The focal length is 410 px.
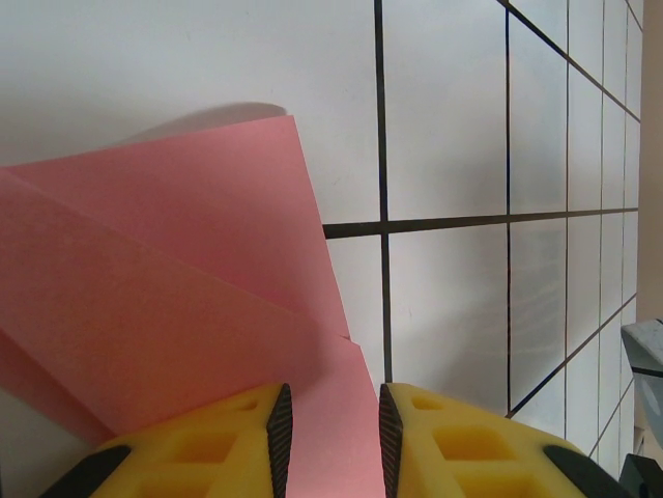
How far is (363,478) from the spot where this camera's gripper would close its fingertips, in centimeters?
4.0

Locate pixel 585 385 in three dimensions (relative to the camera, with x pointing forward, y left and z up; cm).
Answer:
(32.1, -20.3, -10.6)

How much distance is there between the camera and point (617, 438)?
42.6 cm

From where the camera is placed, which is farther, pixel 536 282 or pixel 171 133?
pixel 536 282

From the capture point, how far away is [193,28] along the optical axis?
8.1cm

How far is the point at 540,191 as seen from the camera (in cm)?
23.1

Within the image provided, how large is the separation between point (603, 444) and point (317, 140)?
42.6 cm

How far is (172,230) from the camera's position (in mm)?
77

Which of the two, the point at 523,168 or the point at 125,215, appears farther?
the point at 523,168

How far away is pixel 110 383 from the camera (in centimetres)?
7.0

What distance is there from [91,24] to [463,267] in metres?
0.144

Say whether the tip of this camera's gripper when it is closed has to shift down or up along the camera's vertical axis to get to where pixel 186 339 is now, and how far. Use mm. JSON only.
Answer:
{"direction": "up", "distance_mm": 17}

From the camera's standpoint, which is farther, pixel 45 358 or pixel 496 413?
pixel 496 413

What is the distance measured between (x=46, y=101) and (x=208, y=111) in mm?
29

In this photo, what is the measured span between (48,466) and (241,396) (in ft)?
0.108

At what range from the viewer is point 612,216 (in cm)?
37.8

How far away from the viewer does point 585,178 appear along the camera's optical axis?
0.303m

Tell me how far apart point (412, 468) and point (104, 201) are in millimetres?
66

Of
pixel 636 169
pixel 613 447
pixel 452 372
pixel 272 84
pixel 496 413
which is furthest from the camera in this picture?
pixel 636 169

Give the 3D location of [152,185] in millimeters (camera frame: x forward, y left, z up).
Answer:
(75, 32, 12)

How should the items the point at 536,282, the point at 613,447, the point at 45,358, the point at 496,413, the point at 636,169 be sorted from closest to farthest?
the point at 45,358
the point at 496,413
the point at 536,282
the point at 613,447
the point at 636,169

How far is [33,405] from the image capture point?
0.211ft

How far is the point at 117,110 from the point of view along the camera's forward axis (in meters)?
0.072

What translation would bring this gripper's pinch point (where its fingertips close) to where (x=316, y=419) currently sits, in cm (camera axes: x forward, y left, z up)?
(1.1, 0.5, -0.9)

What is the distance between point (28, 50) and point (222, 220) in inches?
1.61

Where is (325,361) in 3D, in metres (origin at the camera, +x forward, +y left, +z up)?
(0.106, 0.001, -0.028)

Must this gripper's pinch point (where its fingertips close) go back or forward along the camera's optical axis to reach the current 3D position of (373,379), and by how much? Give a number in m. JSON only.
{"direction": "forward", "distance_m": 0.033}
